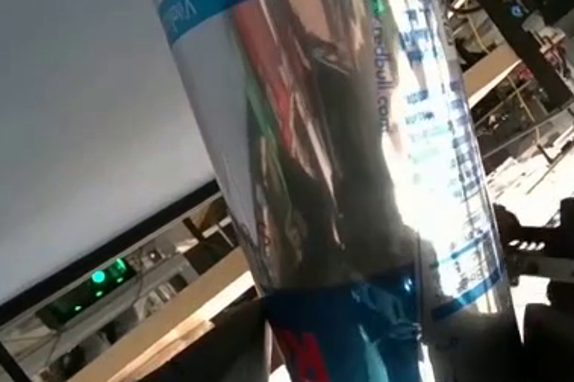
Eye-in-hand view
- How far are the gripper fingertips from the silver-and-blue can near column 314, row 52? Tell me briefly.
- Estimated at 61 mm.
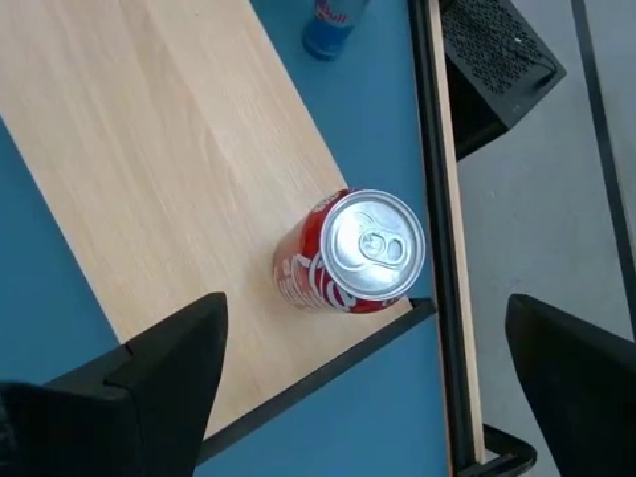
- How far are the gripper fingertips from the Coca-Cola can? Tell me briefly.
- Estimated at 93 mm.
